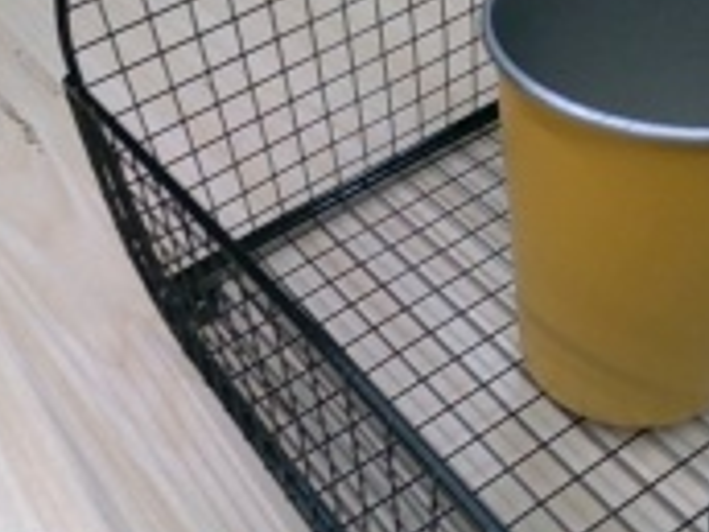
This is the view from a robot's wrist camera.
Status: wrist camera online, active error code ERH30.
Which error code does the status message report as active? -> The active error code is ERH30.
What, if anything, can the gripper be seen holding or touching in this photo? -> Nothing visible; no gripper in view
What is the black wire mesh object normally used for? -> It is normally used for storing or carrying items.
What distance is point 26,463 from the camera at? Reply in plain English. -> From the lens, point 26,463 is about 278 millimeters away.
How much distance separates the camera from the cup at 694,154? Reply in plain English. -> The scene depth at the cup at 694,154 is 174 millimeters.
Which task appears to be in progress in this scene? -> Possibly placing or retrieving a cup
